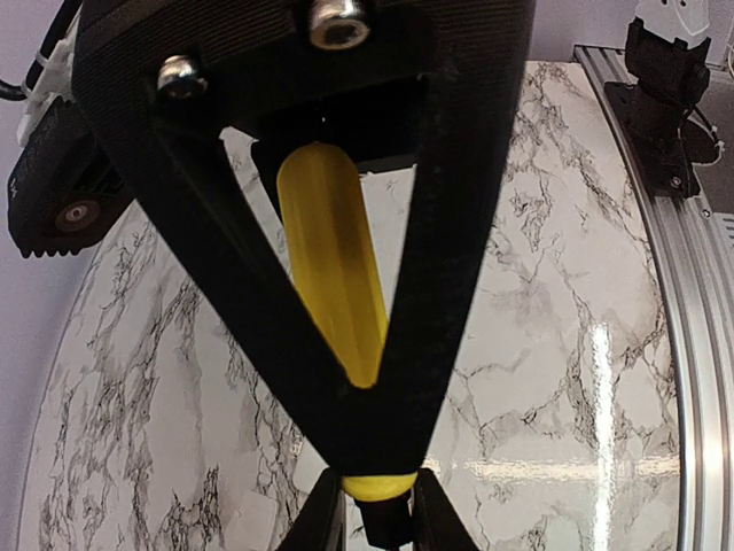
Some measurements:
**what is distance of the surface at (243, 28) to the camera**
Roughly 3.9 cm.

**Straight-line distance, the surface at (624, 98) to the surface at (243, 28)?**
Roughly 52.7 cm.

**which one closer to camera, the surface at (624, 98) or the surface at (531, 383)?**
The surface at (531, 383).

